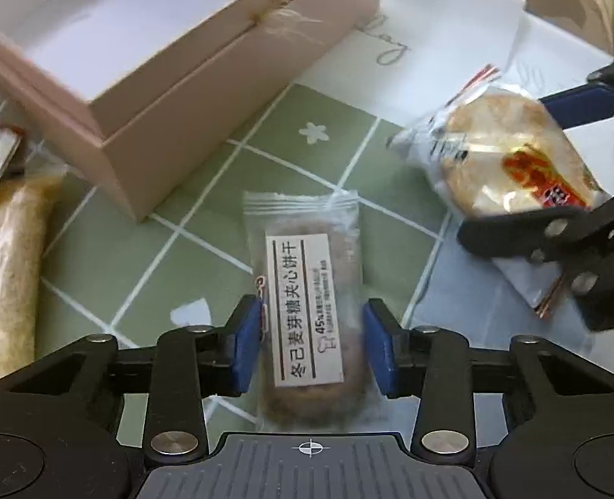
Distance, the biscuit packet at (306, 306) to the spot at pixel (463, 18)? 21.5 cm
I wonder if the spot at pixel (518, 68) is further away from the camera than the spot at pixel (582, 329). yes
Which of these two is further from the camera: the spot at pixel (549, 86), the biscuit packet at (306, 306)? the spot at pixel (549, 86)
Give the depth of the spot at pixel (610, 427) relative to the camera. 5.9 cm
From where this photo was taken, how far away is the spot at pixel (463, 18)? 25.5 cm
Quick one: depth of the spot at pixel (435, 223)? 19.3 cm
